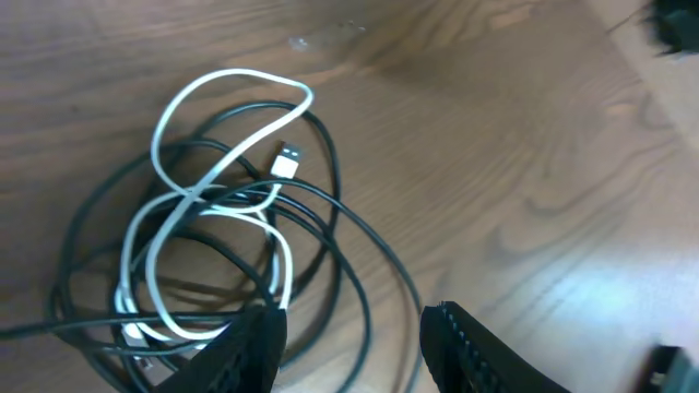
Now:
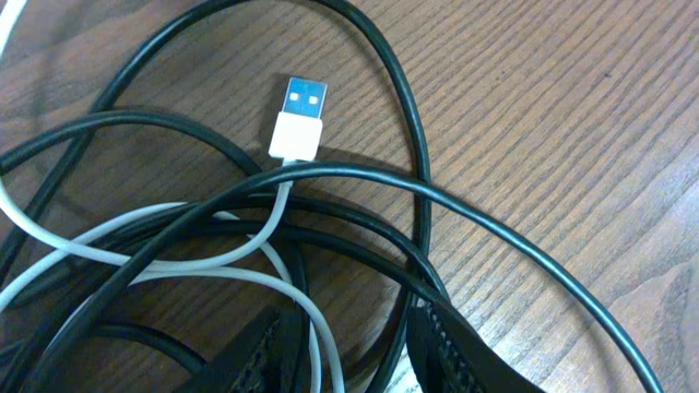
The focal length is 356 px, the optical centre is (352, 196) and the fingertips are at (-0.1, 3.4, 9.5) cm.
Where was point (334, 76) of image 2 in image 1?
[305, 148]
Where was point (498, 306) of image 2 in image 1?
[361, 267]
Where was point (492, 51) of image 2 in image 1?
[377, 155]
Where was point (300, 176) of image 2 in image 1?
[285, 183]
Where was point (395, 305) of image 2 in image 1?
[317, 253]
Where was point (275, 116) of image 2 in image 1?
[275, 157]
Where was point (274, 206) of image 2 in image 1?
[271, 193]
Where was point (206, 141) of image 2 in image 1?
[240, 162]
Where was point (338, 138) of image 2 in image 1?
[301, 174]
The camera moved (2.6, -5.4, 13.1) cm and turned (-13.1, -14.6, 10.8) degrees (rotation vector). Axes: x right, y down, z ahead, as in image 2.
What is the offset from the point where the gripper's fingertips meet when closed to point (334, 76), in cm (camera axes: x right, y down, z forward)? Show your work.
In image 1: (305, 148)
Lens distortion: small
Corrected for the turn = (305, 148) rotated by (13.1, 14.6, -10.8) degrees = (379, 63)
Disparity in x = 379 - 334 = 45 px
Pixels from centre = 379 - 352 = 27 px
Depth = (focal length × move right - pixels from centre × move ahead) / disparity = (356 × 2.6 - 27 × 13.1) / 45 = (925.6 - 353.7) / 45 = 571.9 / 45 = 12.7 cm
Right of the camera = (x - centre x) × depth / focal length = (334 - 352) × 12.7 / 356 = -0.6 cm
Down from the camera = (y - centre y) × depth / focal length = (76 - 196) × 12.7 / 356 = -4.3 cm
Offset = (right, down, depth) - fingertips = (-0.6, -4.3, 12.7) - (-0.1, 3.4, 9.5) = (-0.5, -7.7, 3.2) cm
If I closed now, would that point be between the fingertips? no
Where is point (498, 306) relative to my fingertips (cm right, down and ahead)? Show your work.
In image 1: (361, 267)
Lens distortion: small
Corrected for the turn = (361, 267) rotated by (13.1, 14.6, -10.8) degrees = (459, 174)
Disparity in y = 174 - 306 = -132 px
Pixels from centre = 174 - 196 = -22 px
Depth = (focal length × move down - pixels from centre × move ahead) / disparity = (356 × (-5.4) - (-22) × 13.1) / (-132) = (-1922.4 - (-288.2)) / (-132) = -1634.2 / (-132) = 12.4 cm
Right of the camera = (x - centre x) × depth / focal length = (498 - 352) × 12.4 / 356 = 5.1 cm
Down from the camera = (y - centre y) × depth / focal length = (306 - 196) × 12.4 / 356 = 3.8 cm
Offset = (right, down, depth) - fingertips = (5.1, 3.8, 12.4) - (-0.1, 3.4, 9.5) = (5.2, 0.4, 2.9) cm
If I closed now, would that point be between the fingertips? no
